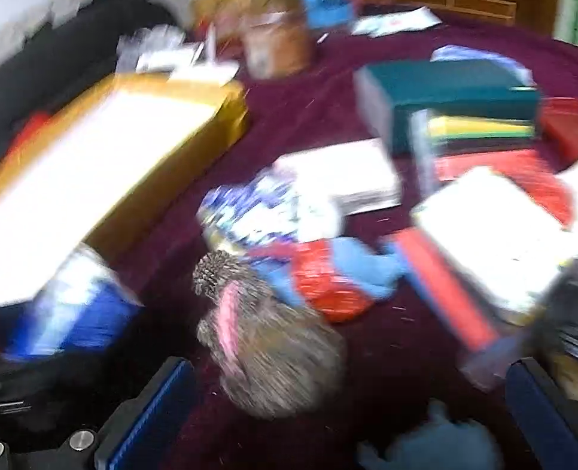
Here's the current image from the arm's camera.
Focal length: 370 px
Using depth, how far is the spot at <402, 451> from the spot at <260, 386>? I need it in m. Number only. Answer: 0.067
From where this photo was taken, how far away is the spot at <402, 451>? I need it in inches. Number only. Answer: 5.2
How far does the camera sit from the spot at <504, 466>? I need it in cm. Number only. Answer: 12.3
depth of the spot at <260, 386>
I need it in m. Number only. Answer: 0.145
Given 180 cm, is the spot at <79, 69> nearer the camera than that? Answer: Yes.
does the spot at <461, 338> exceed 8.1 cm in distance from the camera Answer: Yes.
